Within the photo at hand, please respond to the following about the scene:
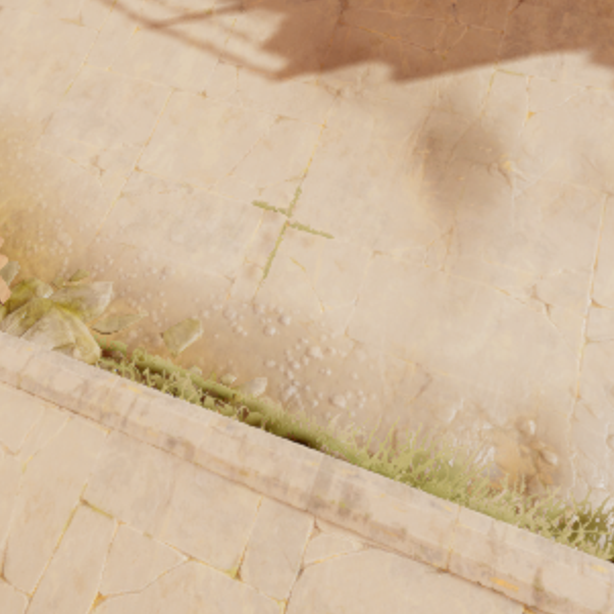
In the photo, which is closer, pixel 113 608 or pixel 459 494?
pixel 113 608

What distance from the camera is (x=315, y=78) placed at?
6.68 m

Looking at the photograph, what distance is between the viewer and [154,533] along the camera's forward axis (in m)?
4.18

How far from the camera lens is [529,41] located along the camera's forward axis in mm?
6689

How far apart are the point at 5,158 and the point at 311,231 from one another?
327 cm

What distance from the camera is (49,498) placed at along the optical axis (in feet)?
14.2

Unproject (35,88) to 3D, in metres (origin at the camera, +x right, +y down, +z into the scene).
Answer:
(-3.01, -2.42, 6.60)

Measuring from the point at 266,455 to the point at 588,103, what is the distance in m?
4.60

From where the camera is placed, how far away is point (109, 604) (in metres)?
4.04

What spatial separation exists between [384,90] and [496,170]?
1.34m

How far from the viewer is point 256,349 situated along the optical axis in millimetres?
5549

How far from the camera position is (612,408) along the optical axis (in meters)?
5.56

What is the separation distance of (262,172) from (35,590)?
13.0 feet

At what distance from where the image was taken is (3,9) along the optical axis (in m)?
6.92

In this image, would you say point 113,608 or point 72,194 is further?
point 72,194

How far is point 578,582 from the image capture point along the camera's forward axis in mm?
3874

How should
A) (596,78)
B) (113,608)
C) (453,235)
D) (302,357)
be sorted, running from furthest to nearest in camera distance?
1. (596,78)
2. (453,235)
3. (302,357)
4. (113,608)

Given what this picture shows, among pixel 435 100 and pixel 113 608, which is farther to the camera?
pixel 435 100

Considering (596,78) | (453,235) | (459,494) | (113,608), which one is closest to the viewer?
(113,608)

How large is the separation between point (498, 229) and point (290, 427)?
8.56 ft

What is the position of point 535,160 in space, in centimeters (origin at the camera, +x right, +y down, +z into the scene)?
(203, -139, 631)

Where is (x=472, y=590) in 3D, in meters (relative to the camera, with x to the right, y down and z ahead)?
(0.80, 1.43, 3.93)

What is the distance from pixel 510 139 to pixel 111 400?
435cm
